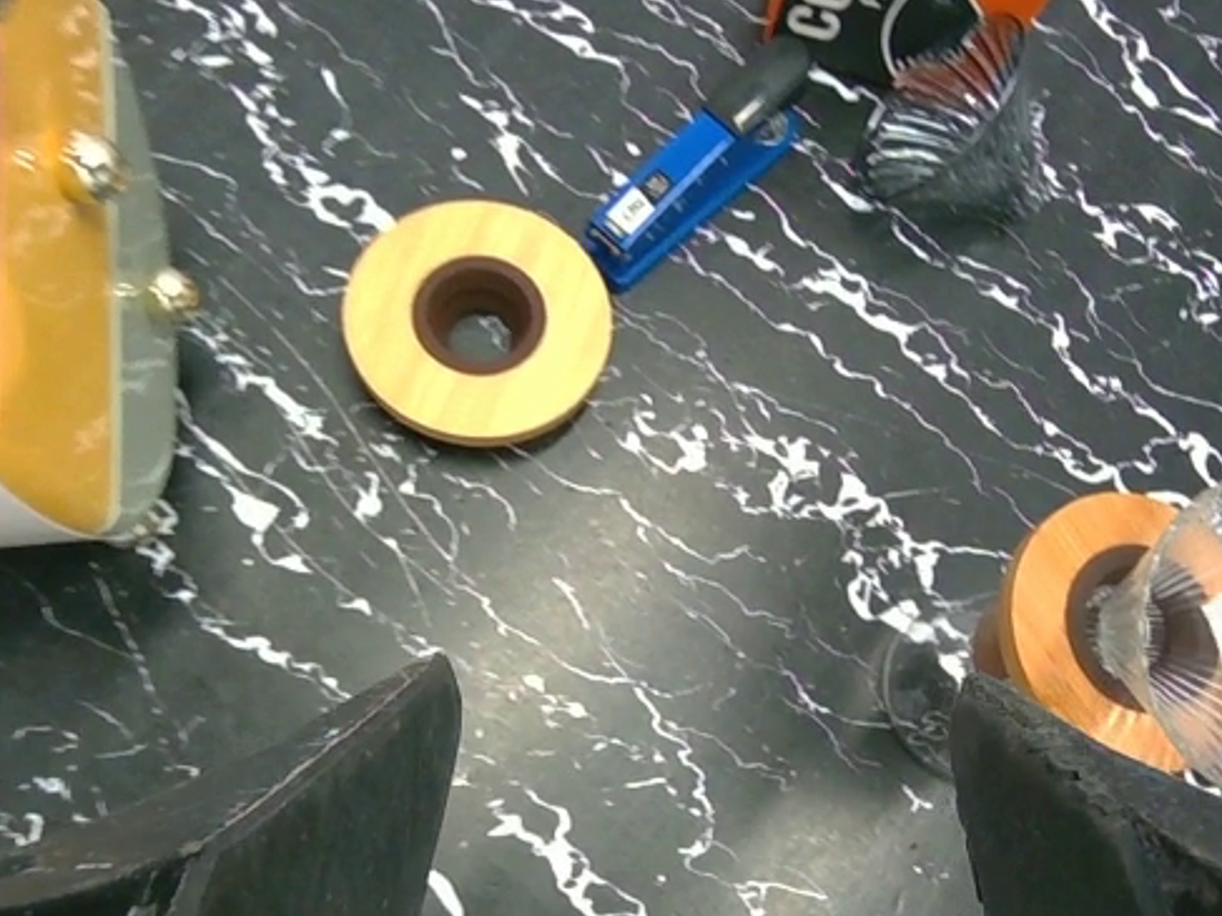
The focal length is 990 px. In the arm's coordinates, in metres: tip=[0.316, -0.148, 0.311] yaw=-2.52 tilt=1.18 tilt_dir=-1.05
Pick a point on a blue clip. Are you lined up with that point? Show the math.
Blue clip: at (746, 129)
Where the gripper would land if lowered straight down: (547, 800)
Error right in the picture ≈ 0.076 m
Error up in the picture ≈ 0.316 m
Picture right, in the arm's axes = (cos(yaw), sin(yaw)) = (cos(-2.52), sin(-2.52)) = (-0.813, -0.582)
Picture up, in the arm's axes = (-sin(yaw), cos(yaw)) = (0.582, -0.813)
Move = error right * picture right + error up * picture up = 0.076 * (-0.813, -0.582) + 0.316 * (0.582, -0.813) = (0.122, -0.301) m
Goal = tip + move = (0.316, -0.148) + (0.122, -0.301) = (0.438, -0.449) m
Distance to move = sqrt(0.122^2 + (-0.301)^2) = 0.325 m
Lined up (within 0.02 m)? 0.325 >= 0.02, so no
